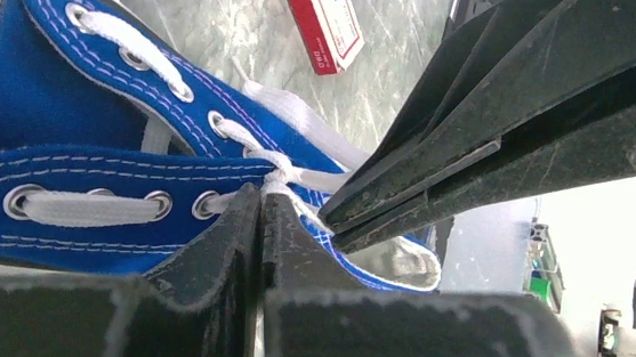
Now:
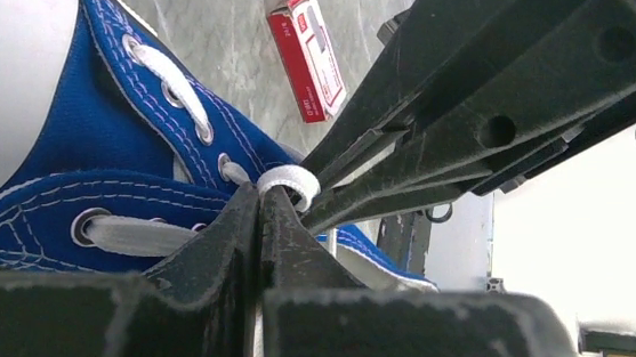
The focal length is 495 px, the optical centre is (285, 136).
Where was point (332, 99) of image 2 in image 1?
[346, 51]
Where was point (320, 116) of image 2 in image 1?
[332, 69]
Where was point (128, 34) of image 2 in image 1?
[74, 3]
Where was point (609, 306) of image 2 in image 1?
out of view
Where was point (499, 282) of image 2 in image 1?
[544, 228]
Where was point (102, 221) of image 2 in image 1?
[34, 197]
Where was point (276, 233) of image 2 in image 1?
on the gripper
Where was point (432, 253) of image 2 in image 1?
hidden
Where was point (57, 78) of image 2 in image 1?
out of view
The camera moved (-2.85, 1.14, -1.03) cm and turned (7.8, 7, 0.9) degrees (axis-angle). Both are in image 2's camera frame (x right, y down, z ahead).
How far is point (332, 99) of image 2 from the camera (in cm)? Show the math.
In image 1: (346, 51)
Lens distortion: small
Without the rotation = (346, 51) rotated by (-7.8, -7, -0.9) degrees = (284, 119)
Shift in x = 284 - 332 = -48 px
Pixels from centre = 284 - 285 = -1 px
Depth = (focal length × move right - pixels from centre × move ahead) / shift = (495 × (-2.85) - (-1) × (-1.03)) / (-48) = (-1410.75 - 1.03) / (-48) = -1411.78 / (-48) = 29.4 cm
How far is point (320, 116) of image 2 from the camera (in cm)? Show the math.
In image 1: (332, 69)
Lens distortion: small
Without the rotation = (332, 69) rotated by (-7.8, -7, -0.9) degrees = (271, 137)
Shift in x = 271 - 320 = -49 px
Pixels from centre = 271 - 285 = -14 px
Depth = (focal length × move right - pixels from centre × move ahead) / shift = (495 × (-2.85) - (-14) × (-1.03)) / (-49) = (-1410.75 - 14.42) / (-49) = -1425.17 / (-49) = 29.1 cm
